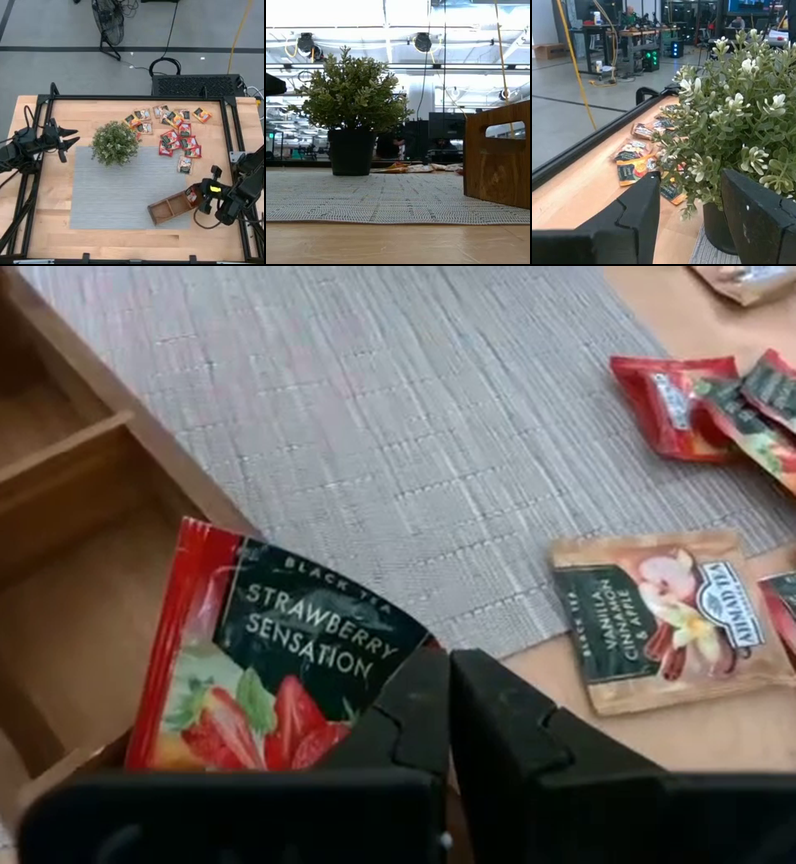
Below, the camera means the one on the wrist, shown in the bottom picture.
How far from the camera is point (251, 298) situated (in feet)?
0.852

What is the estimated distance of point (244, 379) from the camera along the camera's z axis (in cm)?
23.3

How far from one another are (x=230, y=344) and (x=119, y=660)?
0.151 meters

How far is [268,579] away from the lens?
115 millimetres

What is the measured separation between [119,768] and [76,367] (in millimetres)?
120

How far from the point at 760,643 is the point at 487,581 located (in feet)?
0.331

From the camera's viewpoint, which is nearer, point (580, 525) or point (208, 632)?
point (208, 632)

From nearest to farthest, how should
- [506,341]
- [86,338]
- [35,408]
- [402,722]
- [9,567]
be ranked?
[402,722] < [9,567] < [35,408] < [86,338] < [506,341]

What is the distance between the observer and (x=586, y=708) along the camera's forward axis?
179 mm

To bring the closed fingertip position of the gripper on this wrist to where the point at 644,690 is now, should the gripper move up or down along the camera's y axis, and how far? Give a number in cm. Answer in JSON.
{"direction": "down", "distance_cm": 2.3}

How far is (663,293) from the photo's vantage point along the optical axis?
0.303 metres

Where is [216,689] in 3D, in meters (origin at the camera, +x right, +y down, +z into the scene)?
(-0.038, 0.026, 0.111)

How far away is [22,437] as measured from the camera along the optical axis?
19.5 cm

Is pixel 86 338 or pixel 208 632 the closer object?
pixel 208 632

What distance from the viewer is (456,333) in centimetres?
26.5

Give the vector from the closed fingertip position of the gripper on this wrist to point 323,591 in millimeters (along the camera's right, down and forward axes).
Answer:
(-25, -14, 6)

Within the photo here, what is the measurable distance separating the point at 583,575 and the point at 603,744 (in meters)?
0.142

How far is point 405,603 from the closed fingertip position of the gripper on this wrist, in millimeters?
82

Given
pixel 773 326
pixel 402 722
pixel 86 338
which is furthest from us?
pixel 773 326

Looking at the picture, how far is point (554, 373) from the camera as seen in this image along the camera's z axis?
260mm

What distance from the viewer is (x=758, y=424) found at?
0.238 meters

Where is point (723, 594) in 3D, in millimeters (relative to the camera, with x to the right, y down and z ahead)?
(121, 11, 200)

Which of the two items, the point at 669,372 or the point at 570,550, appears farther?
the point at 669,372

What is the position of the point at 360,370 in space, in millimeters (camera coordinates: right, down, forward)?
(-17, -88, 245)

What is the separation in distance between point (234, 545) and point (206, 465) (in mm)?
108

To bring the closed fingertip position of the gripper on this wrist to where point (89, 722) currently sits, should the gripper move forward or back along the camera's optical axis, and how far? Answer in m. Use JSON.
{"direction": "forward", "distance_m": 0.047}

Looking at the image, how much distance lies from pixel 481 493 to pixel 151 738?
0.153m
